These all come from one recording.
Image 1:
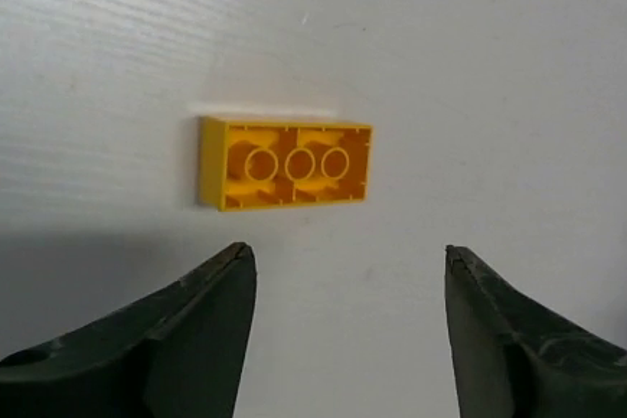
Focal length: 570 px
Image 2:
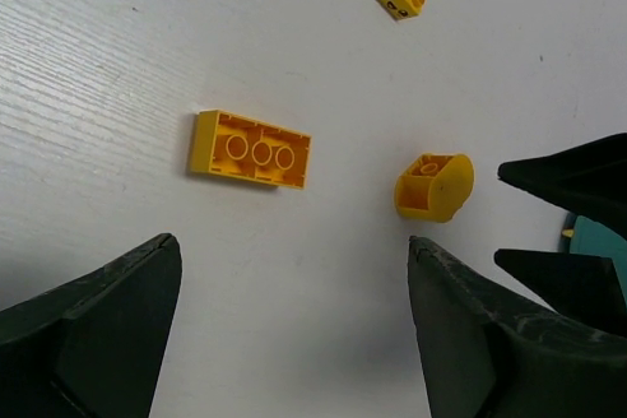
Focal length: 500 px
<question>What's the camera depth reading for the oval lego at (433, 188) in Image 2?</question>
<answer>About 0.359 meters</answer>
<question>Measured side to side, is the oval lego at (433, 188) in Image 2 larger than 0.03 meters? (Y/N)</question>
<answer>Y</answer>
